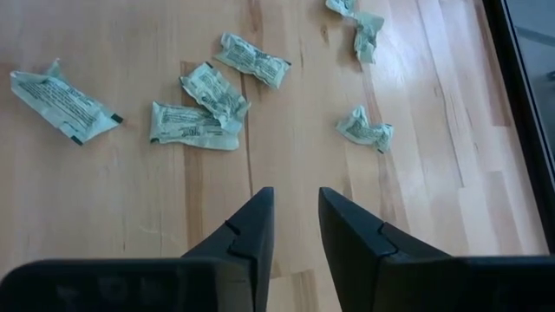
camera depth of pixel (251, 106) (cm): 21
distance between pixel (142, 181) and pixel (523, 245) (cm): 39
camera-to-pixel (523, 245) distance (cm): 31
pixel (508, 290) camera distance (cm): 4
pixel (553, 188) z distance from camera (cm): 33
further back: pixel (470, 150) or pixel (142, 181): pixel (470, 150)
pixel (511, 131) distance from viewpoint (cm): 35
